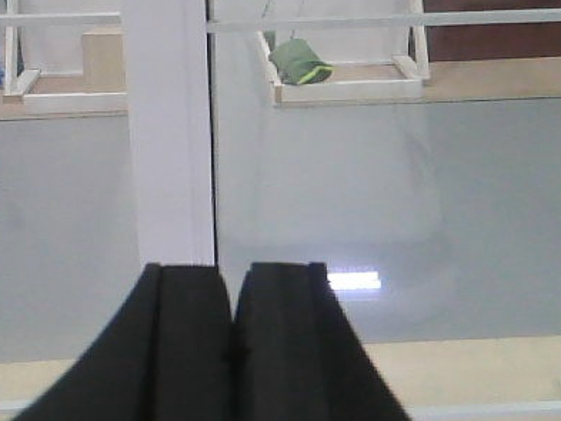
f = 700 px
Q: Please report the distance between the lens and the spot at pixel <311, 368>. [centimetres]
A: 8.7 cm
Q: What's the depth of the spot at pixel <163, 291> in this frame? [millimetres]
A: 104 mm
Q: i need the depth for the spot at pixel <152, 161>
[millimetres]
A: 630 mm
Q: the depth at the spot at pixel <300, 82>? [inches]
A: 24.9 in
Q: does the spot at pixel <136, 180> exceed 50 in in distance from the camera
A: no
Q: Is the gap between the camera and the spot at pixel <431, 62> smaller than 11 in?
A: no
